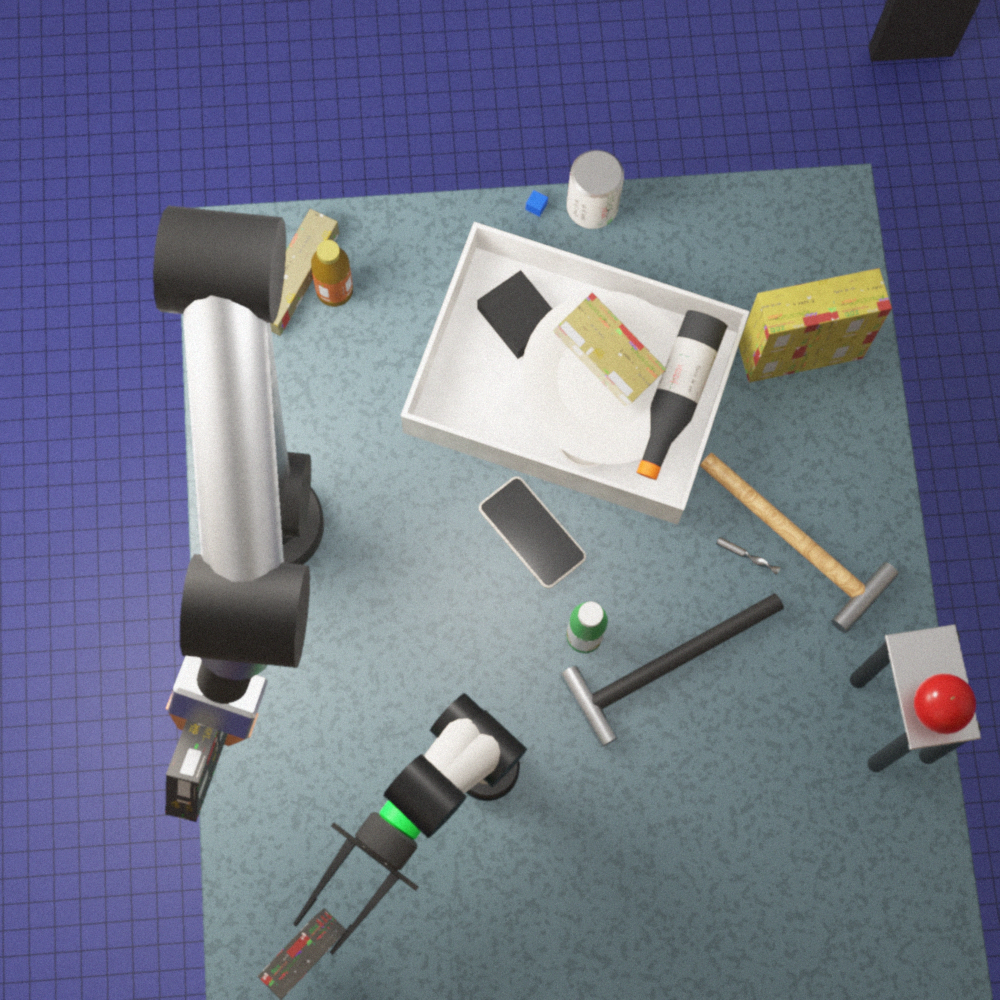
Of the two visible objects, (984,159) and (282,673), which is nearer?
(282,673)

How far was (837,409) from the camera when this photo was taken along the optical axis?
2668 millimetres

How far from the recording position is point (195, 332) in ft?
6.414

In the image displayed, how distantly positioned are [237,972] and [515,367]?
2.944 ft

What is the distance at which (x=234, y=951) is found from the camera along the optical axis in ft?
8.037

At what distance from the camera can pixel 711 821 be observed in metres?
2.506

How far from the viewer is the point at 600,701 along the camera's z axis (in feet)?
8.275

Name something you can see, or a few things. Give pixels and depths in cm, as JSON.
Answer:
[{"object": "can", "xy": [595, 189], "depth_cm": 263.3}]

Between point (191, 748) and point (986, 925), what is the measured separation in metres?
1.694

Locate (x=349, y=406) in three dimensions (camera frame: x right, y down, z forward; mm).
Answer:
(-209, -130, 2656)

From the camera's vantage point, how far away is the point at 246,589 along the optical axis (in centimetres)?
195.4

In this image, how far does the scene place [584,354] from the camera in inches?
99.94

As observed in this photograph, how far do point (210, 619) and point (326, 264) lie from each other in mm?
773

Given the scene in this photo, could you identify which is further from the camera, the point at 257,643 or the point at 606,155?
the point at 606,155

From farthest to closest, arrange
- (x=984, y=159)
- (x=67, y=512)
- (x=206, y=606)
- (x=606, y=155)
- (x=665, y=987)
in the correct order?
(x=984, y=159)
(x=67, y=512)
(x=606, y=155)
(x=665, y=987)
(x=206, y=606)

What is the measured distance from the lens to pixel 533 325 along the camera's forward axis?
8.703 ft

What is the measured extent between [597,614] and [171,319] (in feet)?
4.662

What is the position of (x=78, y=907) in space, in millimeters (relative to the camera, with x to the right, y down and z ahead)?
(-719, 696, 3258)
